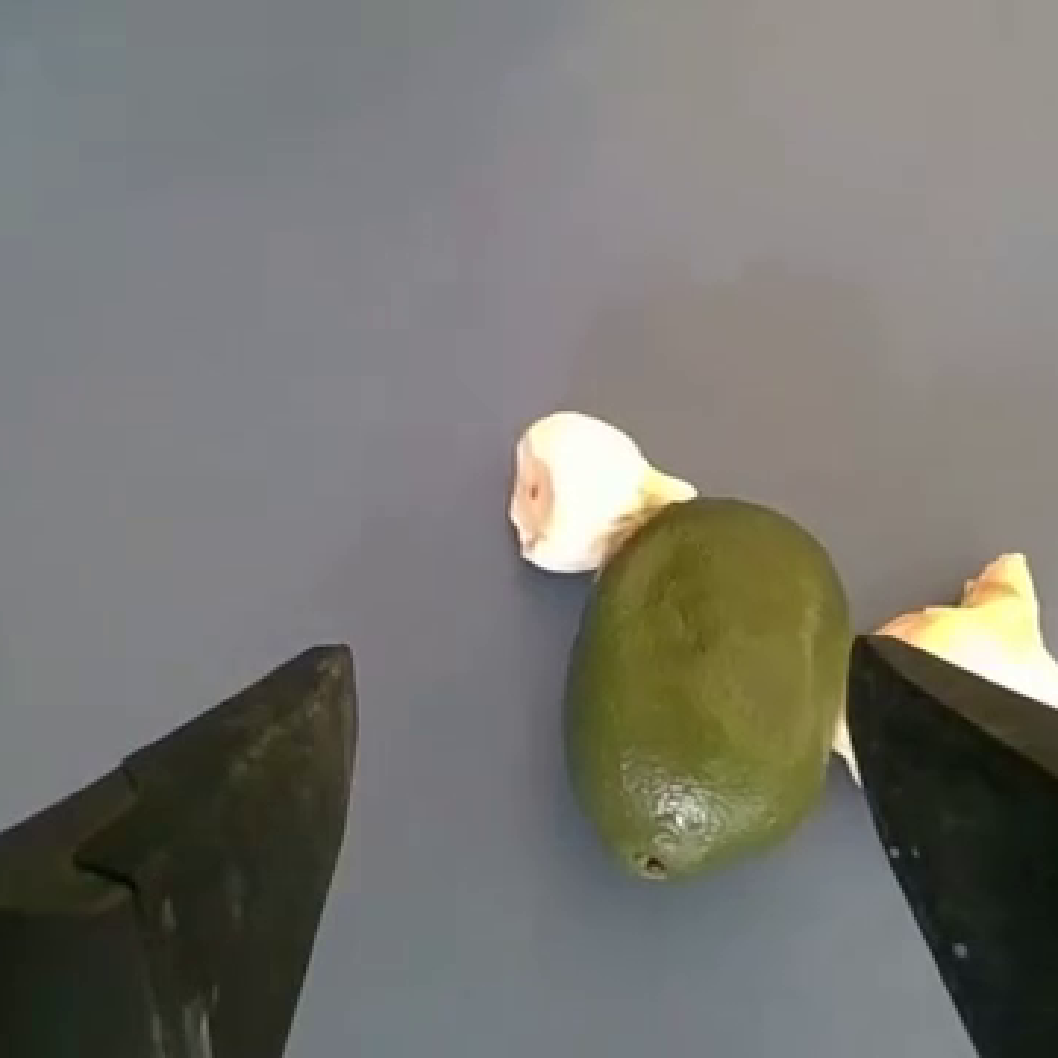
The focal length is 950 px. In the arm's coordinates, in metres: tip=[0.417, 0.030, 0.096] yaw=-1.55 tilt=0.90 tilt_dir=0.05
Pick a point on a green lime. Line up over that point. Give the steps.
Green lime: pixel (706, 683)
Going straight down, the gripper lands at: (578, 827)
Error right in the picture: about 0.021 m
Error up in the picture: about 0.018 m
Picture right, in the arm's axes = (cos(yaw), sin(yaw)) = (cos(-1.55), sin(-1.55)) = (0.021, -1.000)
Picture up, in the arm's axes = (-sin(yaw), cos(yaw)) = (1.000, 0.021)
Move = error right * picture right + error up * picture up = 0.021 * (0.021, -1.000) + 0.018 * (1.000, 0.021) = (0.018, -0.021) m
Target = tip + move = (0.417, 0.030) + (0.018, -0.021) = (0.435, 0.009) m
Length of the move = sqrt(0.018^2 + (-0.021)^2) = 0.028 m
Lined up to begin with (within 0.02 m)? 0.028 >= 0.02, so no
